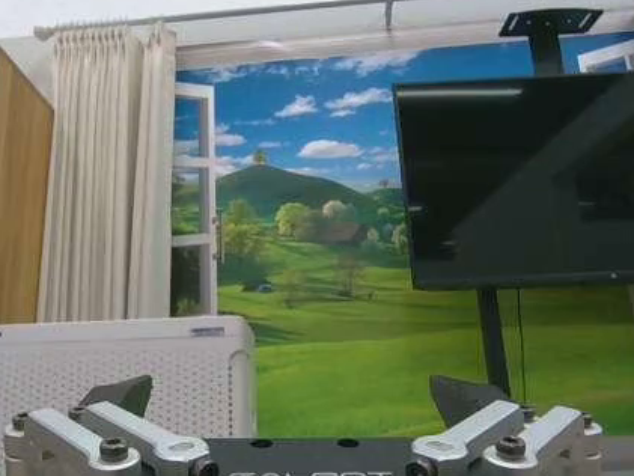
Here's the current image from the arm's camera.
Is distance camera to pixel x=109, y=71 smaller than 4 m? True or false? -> true
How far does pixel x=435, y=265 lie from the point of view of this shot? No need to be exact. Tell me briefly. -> The distance between the lens and pixel x=435, y=265 is 1.5 m.
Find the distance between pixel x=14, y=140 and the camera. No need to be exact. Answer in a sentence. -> Seen from the camera, pixel x=14, y=140 lies at a depth of 1.5 m.
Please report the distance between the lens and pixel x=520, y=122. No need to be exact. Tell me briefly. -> The scene depth at pixel x=520, y=122 is 1.6 m.
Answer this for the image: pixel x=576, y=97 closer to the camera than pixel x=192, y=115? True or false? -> true
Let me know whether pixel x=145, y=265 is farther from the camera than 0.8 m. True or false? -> true
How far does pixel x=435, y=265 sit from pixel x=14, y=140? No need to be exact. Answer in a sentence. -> The actual distance between pixel x=14, y=140 and pixel x=435, y=265 is close to 1.1 m.
